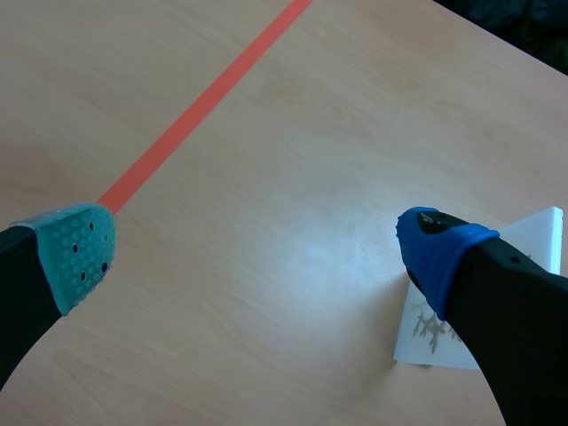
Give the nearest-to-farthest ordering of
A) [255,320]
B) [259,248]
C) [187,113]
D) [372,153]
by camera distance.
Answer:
[255,320]
[259,248]
[187,113]
[372,153]

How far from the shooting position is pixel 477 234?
8.2 cm

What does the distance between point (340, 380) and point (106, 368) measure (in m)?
0.185

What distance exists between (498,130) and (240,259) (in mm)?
375

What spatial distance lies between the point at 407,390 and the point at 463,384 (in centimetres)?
5.6

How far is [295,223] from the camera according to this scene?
1.107 ft

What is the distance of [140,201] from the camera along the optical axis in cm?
31.3

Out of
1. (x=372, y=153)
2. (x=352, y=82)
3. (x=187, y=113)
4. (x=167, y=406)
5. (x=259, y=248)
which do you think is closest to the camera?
(x=167, y=406)

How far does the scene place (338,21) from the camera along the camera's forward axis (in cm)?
46.5

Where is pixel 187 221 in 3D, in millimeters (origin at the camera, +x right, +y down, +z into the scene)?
(-92, 9, 316)

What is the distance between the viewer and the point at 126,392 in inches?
10.06

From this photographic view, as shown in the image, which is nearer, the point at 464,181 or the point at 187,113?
the point at 187,113

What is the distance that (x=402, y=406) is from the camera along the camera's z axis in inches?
11.50

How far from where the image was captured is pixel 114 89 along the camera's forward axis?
353mm

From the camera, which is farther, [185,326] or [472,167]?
[472,167]

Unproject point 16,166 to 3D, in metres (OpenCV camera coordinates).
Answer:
(-0.241, -0.039, 0.302)

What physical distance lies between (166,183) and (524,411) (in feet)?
1.023

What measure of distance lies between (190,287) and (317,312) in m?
0.113

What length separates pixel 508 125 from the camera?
456mm

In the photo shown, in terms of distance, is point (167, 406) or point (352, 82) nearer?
point (167, 406)

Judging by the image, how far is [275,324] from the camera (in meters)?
0.297

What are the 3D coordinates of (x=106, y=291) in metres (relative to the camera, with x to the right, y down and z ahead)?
(-0.148, 0.065, 0.279)

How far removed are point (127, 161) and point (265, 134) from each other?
13.9cm
